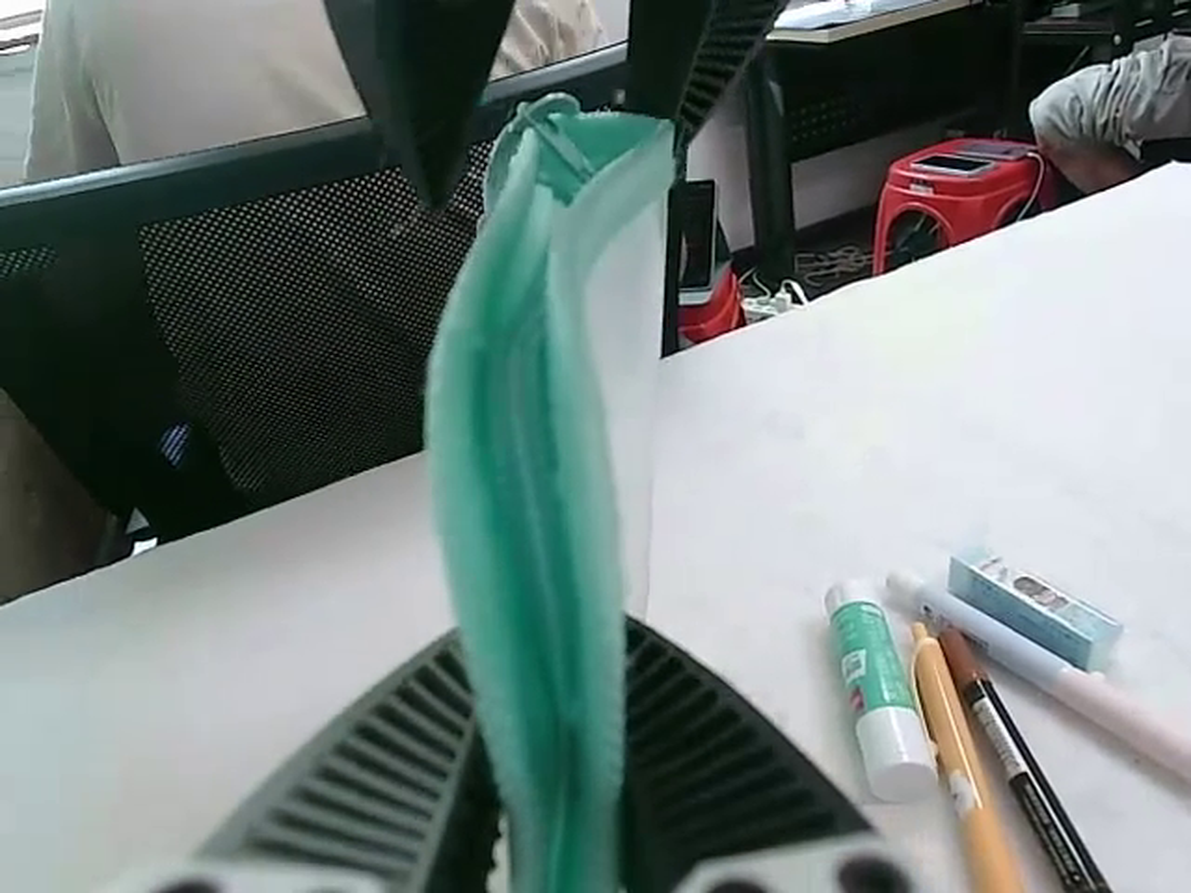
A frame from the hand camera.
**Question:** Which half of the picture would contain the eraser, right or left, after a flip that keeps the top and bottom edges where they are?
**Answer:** Left.

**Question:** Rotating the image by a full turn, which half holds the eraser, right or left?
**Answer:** Right.

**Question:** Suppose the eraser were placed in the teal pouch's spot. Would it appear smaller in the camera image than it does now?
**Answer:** No.

